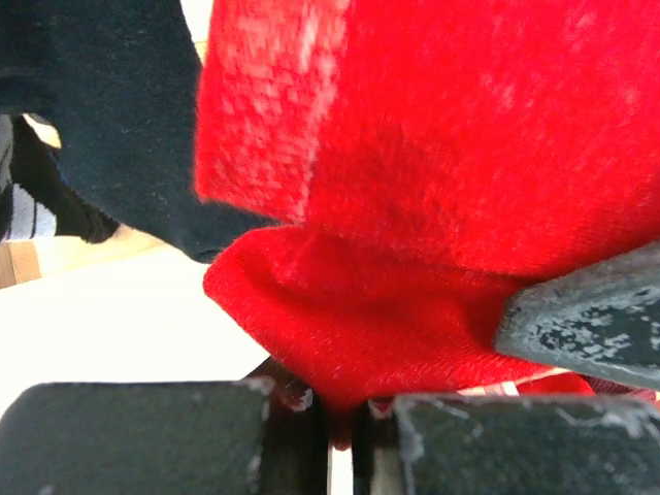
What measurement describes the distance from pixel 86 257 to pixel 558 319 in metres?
0.41

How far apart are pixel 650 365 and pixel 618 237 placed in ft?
0.06

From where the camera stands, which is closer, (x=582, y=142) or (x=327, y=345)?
(x=582, y=142)

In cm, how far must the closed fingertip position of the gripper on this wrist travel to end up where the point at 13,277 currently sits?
33.8

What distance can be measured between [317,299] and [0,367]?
37.7 centimetres

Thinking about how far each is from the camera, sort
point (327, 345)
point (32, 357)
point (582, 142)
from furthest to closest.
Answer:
point (32, 357), point (327, 345), point (582, 142)

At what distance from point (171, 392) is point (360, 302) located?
0.164 ft

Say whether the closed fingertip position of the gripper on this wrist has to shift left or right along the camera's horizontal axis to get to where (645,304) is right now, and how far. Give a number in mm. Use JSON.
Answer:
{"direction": "right", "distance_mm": 36}

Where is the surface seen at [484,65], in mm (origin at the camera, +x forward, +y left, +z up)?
(54, -19, 22)

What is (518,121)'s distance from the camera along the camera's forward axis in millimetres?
57

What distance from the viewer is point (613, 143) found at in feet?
0.19

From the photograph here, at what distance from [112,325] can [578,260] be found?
0.39 m

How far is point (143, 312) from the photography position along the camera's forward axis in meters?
0.39

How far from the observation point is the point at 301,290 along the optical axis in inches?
3.51

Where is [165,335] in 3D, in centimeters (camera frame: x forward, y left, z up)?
(38.4, 14.0, -7.5)

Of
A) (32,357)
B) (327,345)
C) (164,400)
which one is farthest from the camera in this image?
(32,357)

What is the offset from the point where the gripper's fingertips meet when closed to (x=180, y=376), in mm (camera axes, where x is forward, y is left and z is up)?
(224, 128, -88)

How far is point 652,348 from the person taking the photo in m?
0.06

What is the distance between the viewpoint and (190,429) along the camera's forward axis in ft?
0.12

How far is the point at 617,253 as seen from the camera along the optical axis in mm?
64

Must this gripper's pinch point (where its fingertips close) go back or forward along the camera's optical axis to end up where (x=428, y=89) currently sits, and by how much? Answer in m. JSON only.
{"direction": "back", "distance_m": 0.093}

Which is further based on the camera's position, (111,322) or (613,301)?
(111,322)

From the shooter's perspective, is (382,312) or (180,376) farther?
(180,376)

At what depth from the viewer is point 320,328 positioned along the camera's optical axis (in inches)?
3.29

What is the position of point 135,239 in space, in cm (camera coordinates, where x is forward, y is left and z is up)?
(40.6, 17.5, 0.7)

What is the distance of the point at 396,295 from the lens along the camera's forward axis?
8.4cm

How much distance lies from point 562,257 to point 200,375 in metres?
0.36
